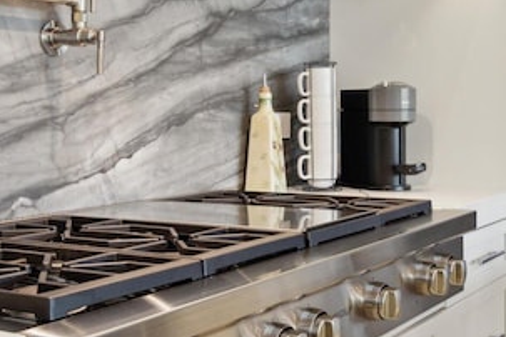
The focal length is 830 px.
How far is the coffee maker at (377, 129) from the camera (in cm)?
224.2
